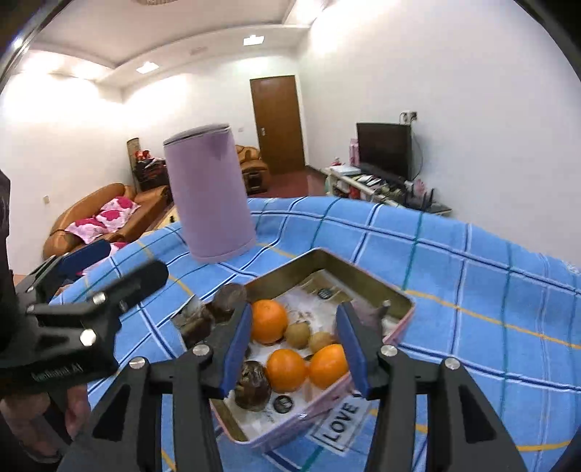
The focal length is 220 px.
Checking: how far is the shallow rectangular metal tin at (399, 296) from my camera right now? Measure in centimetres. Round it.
20 centimetres, roughly.
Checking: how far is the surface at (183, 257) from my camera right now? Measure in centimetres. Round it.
40 centimetres, roughly.
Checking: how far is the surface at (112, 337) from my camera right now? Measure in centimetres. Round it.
6 centimetres, roughly.
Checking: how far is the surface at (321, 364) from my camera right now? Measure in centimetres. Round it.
16 centimetres, roughly.
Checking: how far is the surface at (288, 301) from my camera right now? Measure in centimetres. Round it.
28 centimetres, roughly.
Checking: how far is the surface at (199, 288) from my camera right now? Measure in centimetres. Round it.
31 centimetres, roughly.
